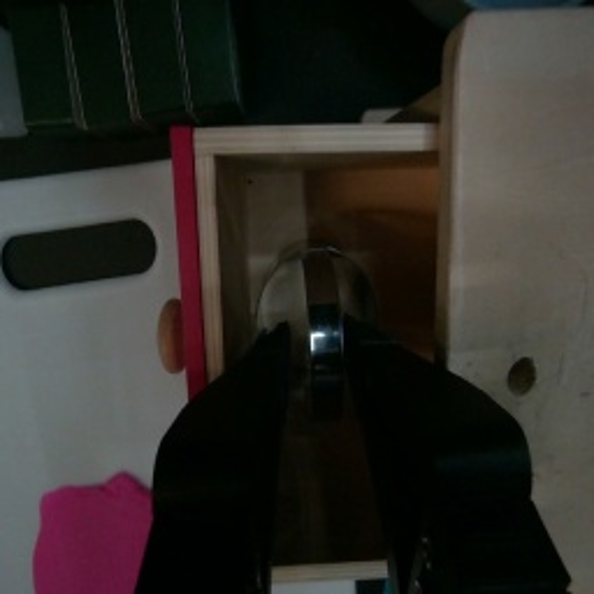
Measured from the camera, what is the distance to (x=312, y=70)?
0.640 ft

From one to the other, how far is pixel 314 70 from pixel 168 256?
0.360 ft

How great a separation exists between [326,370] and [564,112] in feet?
0.28

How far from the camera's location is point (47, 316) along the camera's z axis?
199 mm

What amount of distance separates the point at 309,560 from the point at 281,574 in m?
0.01

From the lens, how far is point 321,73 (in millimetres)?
196

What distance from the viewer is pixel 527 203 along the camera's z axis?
0.318 feet

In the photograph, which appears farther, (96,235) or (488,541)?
(96,235)

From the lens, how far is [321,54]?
0.19m

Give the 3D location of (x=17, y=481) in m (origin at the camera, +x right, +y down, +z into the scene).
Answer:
(-0.162, 0.080, 0.209)

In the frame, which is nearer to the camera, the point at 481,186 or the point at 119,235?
the point at 481,186

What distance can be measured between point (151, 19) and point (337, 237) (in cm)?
11.4

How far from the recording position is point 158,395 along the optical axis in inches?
8.20

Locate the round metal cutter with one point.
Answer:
(319, 302)

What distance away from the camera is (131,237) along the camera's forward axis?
197mm

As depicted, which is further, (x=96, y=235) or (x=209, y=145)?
(x=96, y=235)

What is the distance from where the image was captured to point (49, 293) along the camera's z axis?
197 millimetres

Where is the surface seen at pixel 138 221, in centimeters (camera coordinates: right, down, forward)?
(-8.6, -3.1, 19.6)
